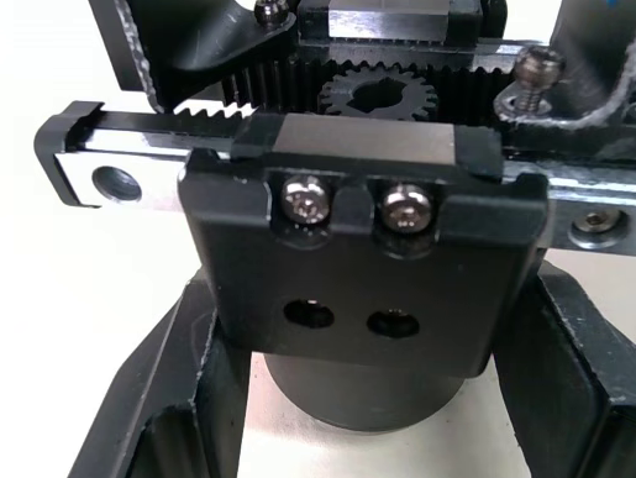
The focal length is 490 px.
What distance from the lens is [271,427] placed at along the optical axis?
0.10 metres

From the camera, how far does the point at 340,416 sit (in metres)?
0.10

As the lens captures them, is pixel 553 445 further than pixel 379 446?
No

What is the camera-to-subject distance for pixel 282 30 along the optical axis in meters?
0.07

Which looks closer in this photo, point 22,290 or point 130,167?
point 130,167

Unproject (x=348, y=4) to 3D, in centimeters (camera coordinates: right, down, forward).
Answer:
(0.5, -3.6, 7.3)

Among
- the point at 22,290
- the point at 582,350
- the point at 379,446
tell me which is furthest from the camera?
the point at 22,290

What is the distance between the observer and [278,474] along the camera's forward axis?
0.312ft

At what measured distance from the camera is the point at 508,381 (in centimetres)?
7.8

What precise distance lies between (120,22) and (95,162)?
1.8cm

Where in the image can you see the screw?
(536, 68)

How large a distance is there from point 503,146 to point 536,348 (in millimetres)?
30

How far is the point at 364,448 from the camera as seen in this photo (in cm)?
9.6

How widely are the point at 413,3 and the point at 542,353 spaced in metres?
0.06

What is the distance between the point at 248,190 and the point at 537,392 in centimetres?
5.0

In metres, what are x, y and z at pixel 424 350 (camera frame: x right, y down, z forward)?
(0.014, 0.015, 0.064)

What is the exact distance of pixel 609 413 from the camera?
0.06m

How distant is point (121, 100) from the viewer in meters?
0.07
